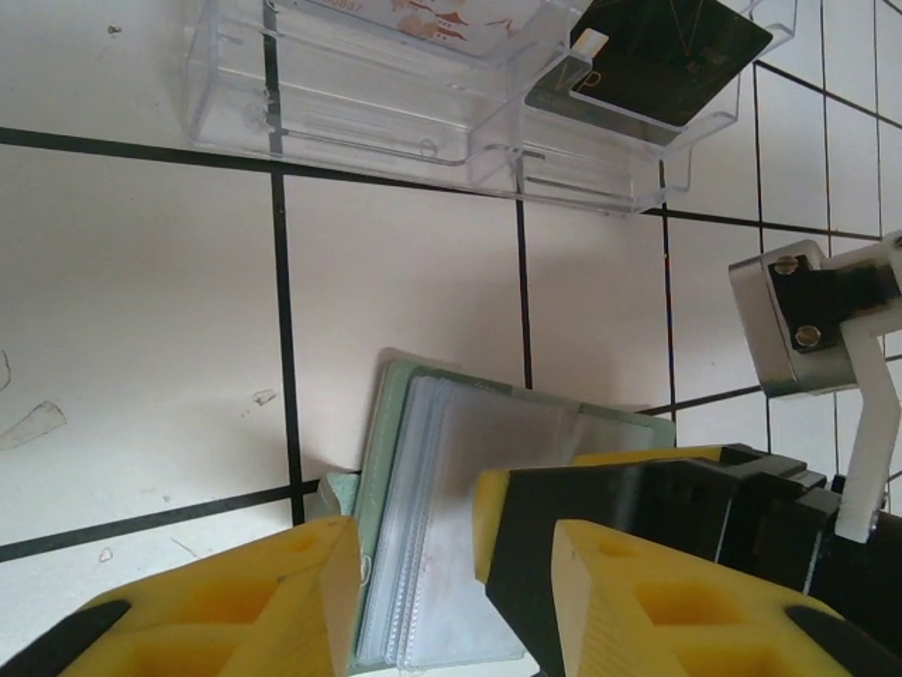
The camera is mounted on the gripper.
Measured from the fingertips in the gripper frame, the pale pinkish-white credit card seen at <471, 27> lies 0.005 metres to the right, 0.083 metres up and 0.125 metres forward.
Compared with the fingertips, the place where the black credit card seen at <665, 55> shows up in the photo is higher.
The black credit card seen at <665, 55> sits 0.192 metres from the camera.
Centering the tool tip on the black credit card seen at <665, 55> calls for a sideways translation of 0.073 metres to the right.
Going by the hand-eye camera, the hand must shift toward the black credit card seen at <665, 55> up.
